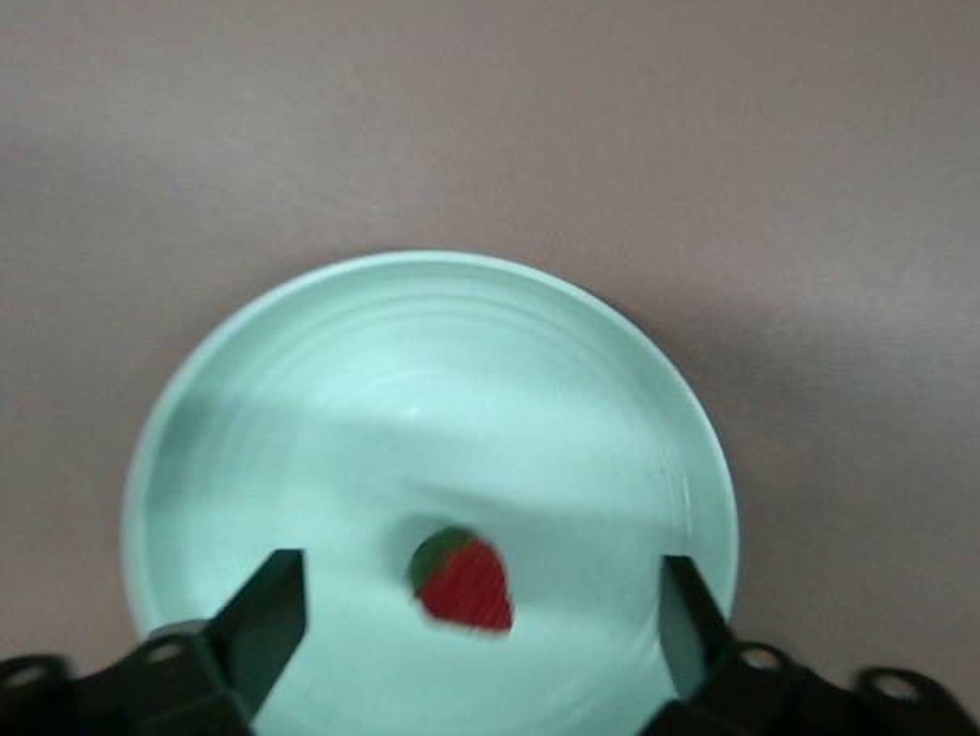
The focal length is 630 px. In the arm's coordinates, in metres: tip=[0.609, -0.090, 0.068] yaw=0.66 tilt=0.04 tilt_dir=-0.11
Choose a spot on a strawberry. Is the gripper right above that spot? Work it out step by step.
Strawberry: pixel (458, 578)
Where the gripper would land: (489, 509)
Gap right in the picture ≈ -0.009 m
Gap up in the picture ≈ -0.013 m
Picture right, in the arm's axes = (cos(yaw), sin(yaw)) = (cos(0.66), sin(0.66)) = (0.790, 0.613)
Picture up, in the arm's axes = (-sin(yaw), cos(yaw)) = (-0.613, 0.790)
Move = gap right · picture right + gap up · picture up = -0.009 · (0.790, 0.613) + (-0.013) · (-0.613, 0.790) = (0.001, -0.016) m
New position = tip + move = (0.609, -0.090) + (0.001, -0.016) = (0.610, -0.106) m
Distance to move = √(0.001² + (-0.016)²) = 0.016 m
Lined up (within 0.02 m)? 0.016 < 0.02, so yes
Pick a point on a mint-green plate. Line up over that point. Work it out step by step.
Mint-green plate: pixel (397, 397)
Where the gripper would land: (489, 509)
Gap right in the picture ≈ -0.031 m
Gap up in the picture ≈ 0.042 m
Picture right, in the arm's axes = (cos(yaw), sin(yaw)) = (cos(0.66), sin(0.66)) = (0.790, 0.613)
Picture up, in the arm's axes = (-sin(yaw), cos(yaw)) = (-0.613, 0.790)
Move = gap right · picture right + gap up · picture up = -0.031 · (0.790, 0.613) + 0.042 · (-0.613, 0.790) = (-0.050, 0.014) m
New position = tip + move = (0.609, -0.090) + (-0.050, 0.014) = (0.559, -0.076) m
Distance to move = √((-0.050)² + 0.014²) = 0.052 m
Lined up before moving (within 0.02 m)? 0.052 ≥ 0.02, so no
